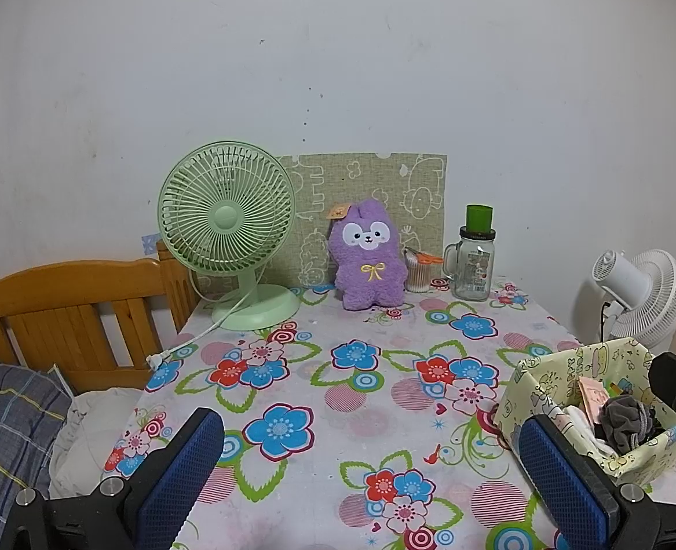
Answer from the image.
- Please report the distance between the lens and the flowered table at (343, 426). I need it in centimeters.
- That's 38.1 centimeters.
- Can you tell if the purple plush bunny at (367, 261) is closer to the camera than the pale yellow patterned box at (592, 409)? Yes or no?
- no
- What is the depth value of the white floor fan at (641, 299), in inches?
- That's 25.4 inches.
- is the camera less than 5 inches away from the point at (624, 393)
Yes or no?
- no
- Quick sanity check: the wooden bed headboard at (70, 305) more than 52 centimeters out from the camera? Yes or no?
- yes
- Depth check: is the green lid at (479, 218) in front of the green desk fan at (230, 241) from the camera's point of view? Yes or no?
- no
